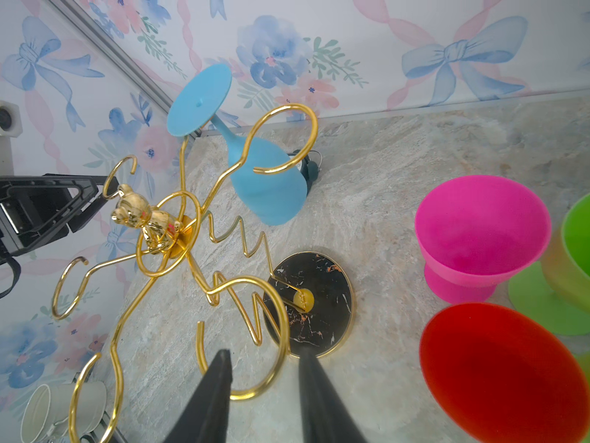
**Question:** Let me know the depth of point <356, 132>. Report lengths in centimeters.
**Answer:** 51.2 cm

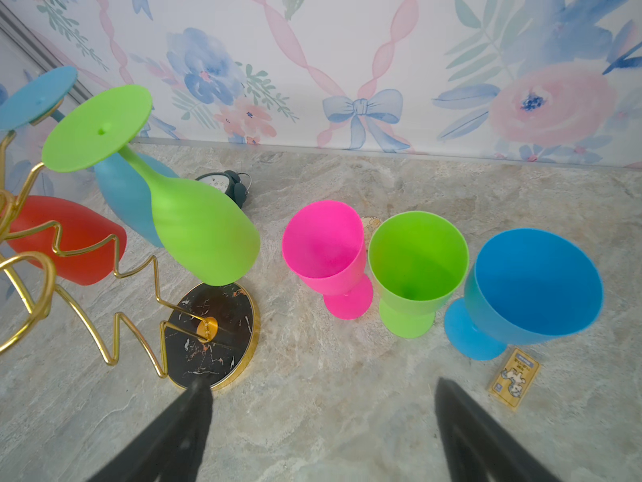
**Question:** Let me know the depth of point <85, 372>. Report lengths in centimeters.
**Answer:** 44.8 cm

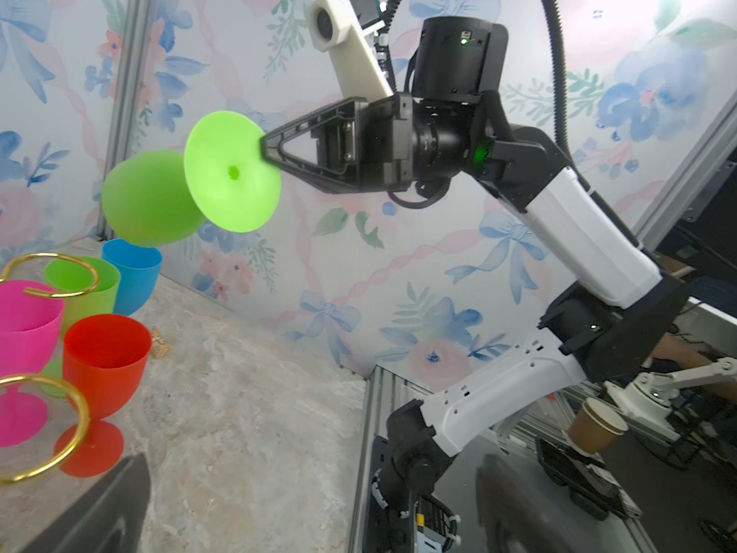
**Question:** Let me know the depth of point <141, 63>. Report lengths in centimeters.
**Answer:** 68.7 cm

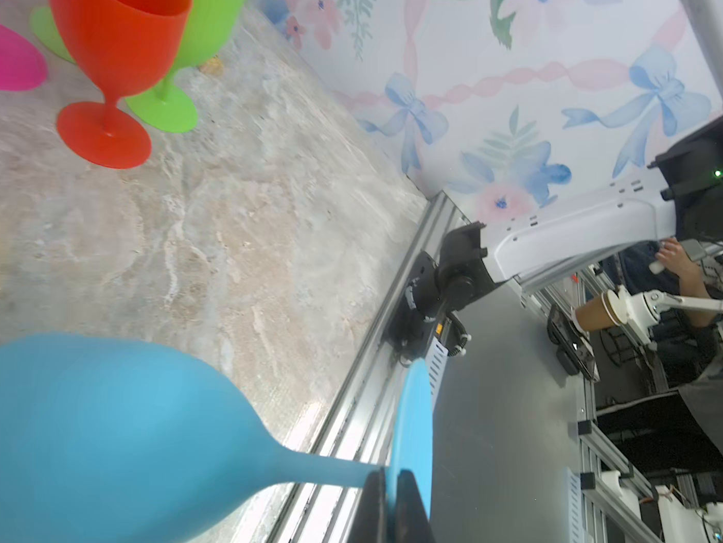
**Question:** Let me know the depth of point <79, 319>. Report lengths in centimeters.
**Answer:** 30.2 cm

